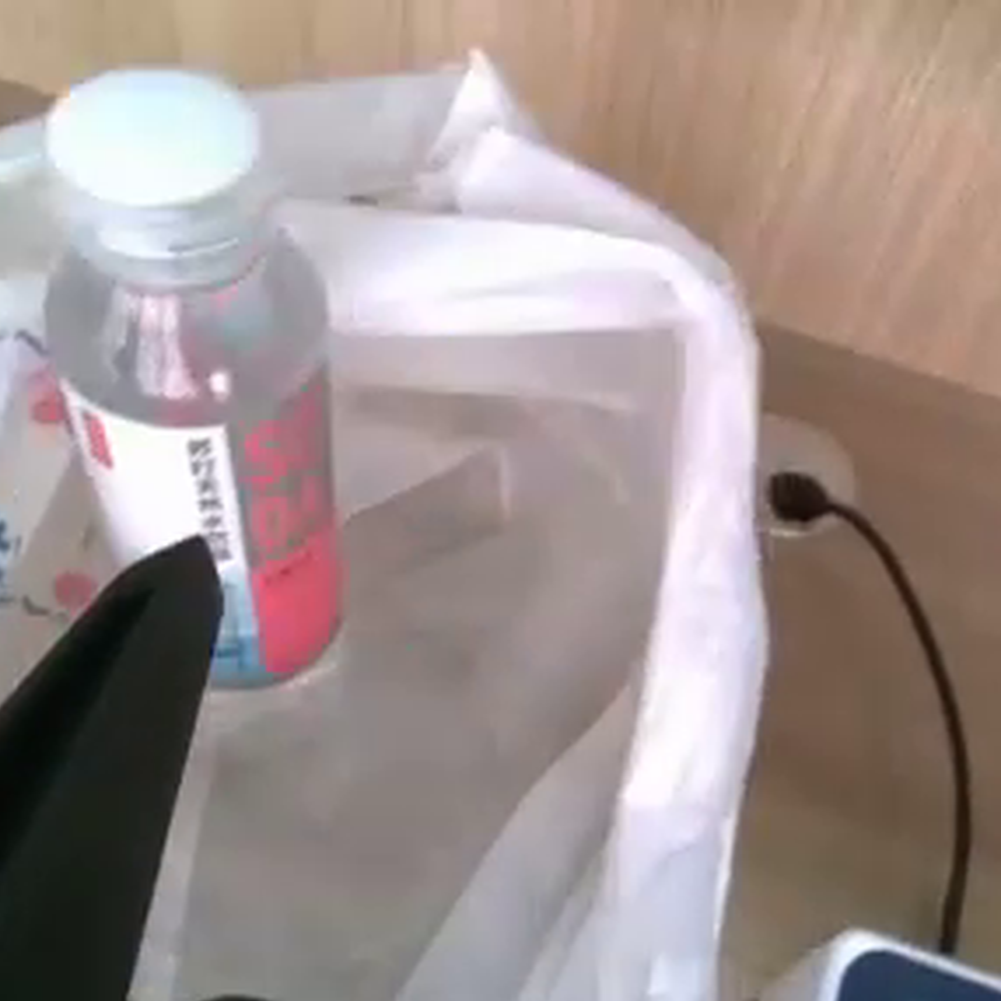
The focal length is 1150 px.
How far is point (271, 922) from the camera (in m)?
0.30
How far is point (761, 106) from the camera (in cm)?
35.6
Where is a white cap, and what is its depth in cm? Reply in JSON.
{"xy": [148, 127], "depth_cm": 19.7}
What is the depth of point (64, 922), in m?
0.08
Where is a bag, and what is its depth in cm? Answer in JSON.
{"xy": [453, 887], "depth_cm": 30.7}
